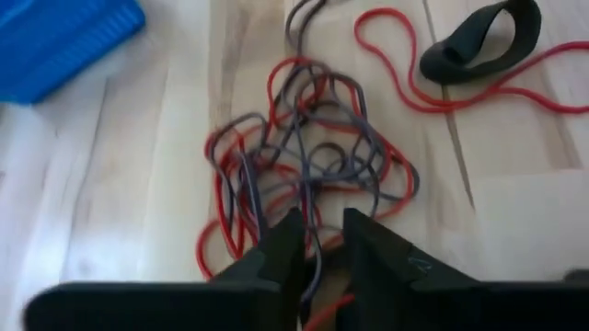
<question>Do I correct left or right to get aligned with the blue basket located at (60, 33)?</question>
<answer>Left.</answer>
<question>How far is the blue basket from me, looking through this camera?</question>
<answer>Roughly 0.207 m.</answer>
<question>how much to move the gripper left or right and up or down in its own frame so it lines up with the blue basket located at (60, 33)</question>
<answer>0.177 m left and 0.074 m up.</answer>
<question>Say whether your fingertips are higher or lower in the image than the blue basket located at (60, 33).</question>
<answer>Lower.</answer>
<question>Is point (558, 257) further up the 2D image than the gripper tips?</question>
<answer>No.</answer>
